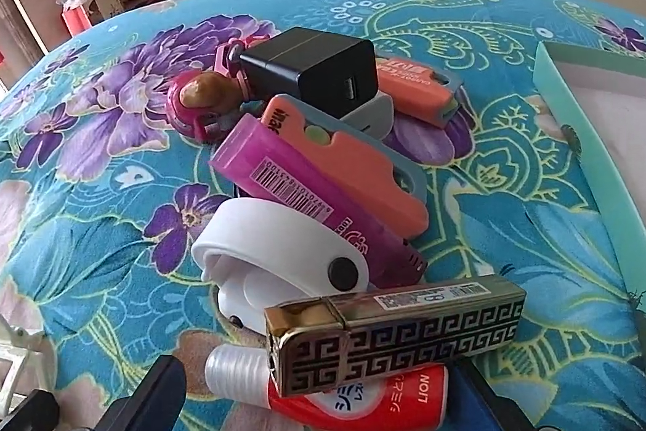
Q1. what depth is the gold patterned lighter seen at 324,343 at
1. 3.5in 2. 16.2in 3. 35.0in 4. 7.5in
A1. 1. 3.5in

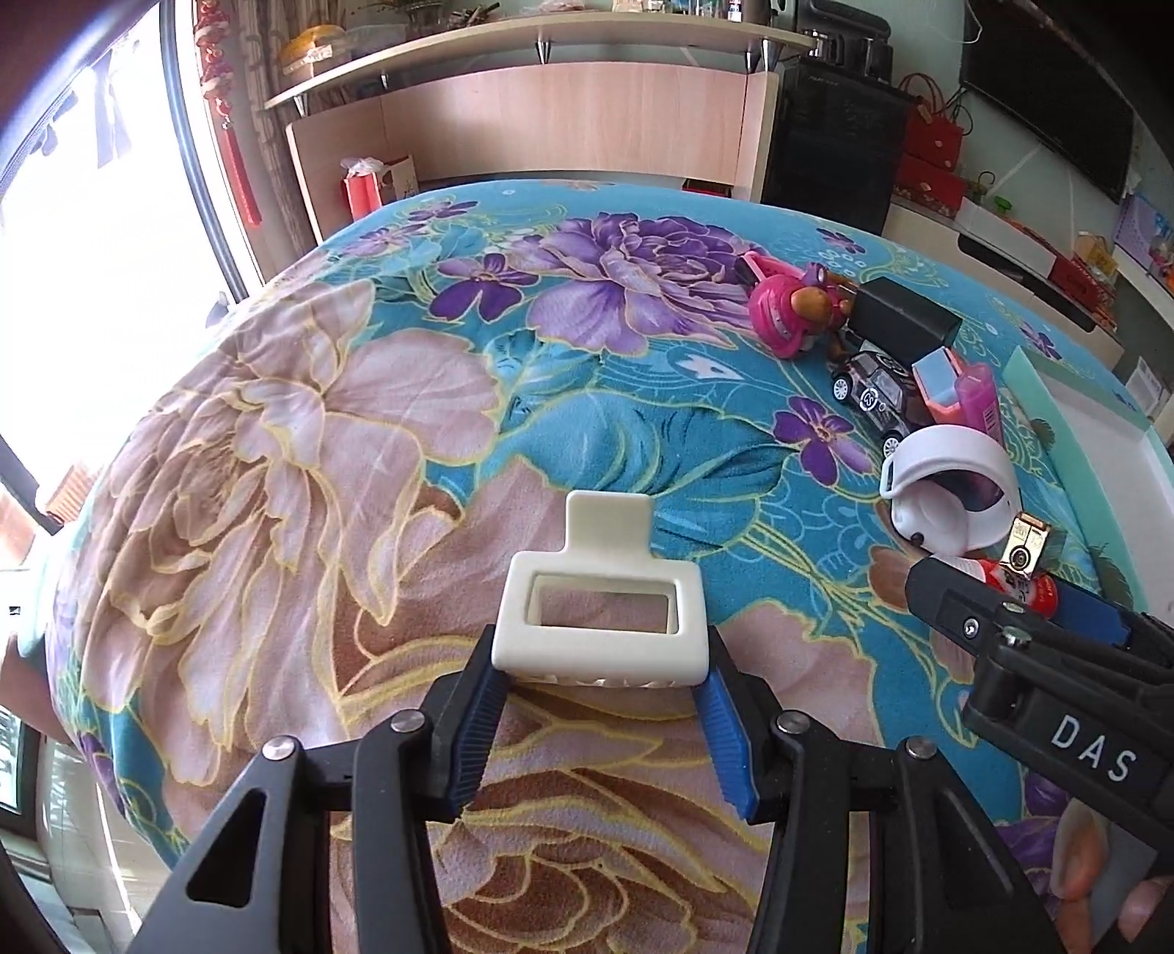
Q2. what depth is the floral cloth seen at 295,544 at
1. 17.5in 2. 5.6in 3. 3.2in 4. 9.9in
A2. 2. 5.6in

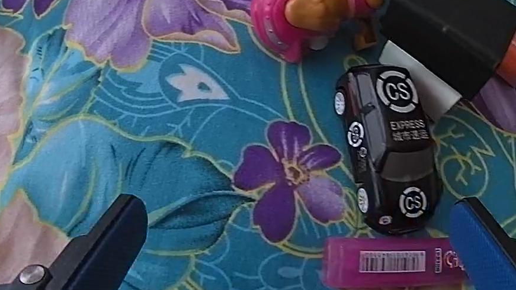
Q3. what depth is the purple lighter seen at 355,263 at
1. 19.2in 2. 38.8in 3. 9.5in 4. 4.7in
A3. 4. 4.7in

